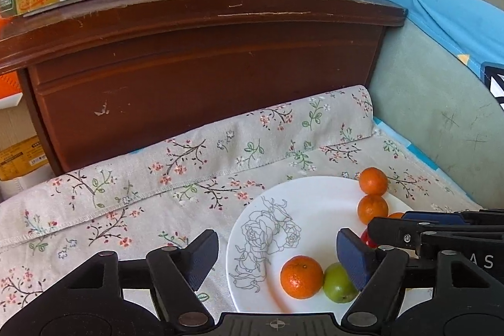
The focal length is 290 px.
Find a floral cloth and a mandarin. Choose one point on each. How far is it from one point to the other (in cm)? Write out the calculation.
Floral cloth: at (133, 204), depth ≈ 25.4 cm
Mandarin: at (300, 274), depth ≈ 19.6 cm
Gap across the image ≈ 16.2 cm
Depth gap = 25.4 − 19.6 = 5.8 cm
Distance = √(gap across the image² + depth gap²) = √(16.2² + 5.8²) = 17.2 cm
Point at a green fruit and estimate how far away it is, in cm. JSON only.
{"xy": [339, 288], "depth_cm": 19.4}
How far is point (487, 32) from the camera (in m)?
0.26
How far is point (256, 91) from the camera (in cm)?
31.7
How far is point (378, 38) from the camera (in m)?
0.37
